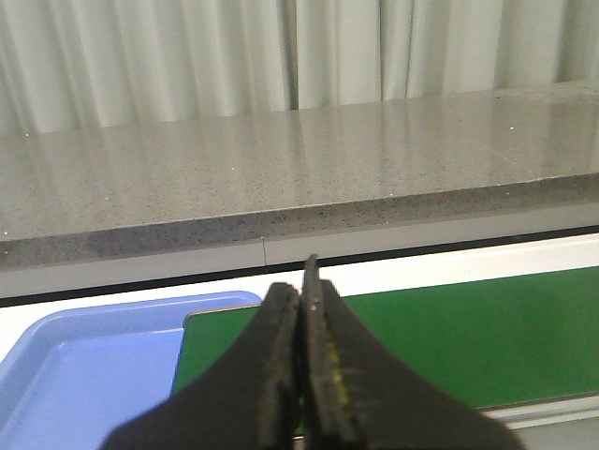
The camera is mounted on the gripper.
- How far away from the viewer does point (130, 276) sit?
- approximately 622mm
- How long would a straight line from point (67, 59) to point (419, 315) be?
- approximately 1031mm
- Does point (460, 68) lie beyond 600mm of the camera? Write 1 for yes and 0 for no.
- 1
